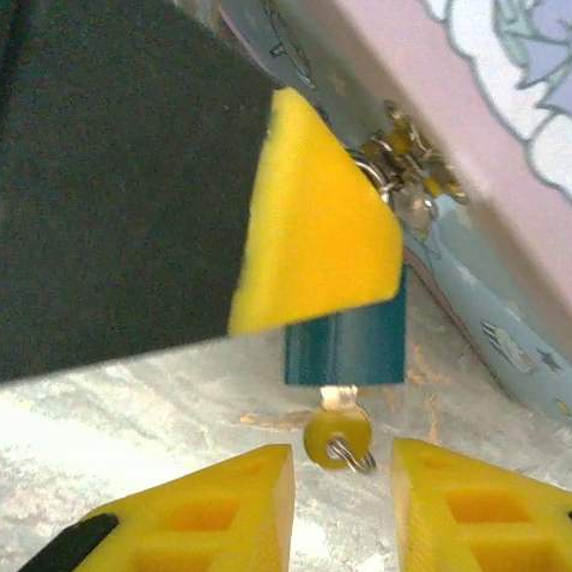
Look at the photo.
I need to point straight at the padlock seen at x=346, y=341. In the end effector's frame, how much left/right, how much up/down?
right 1 mm and up 26 mm
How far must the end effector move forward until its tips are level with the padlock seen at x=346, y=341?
5 mm
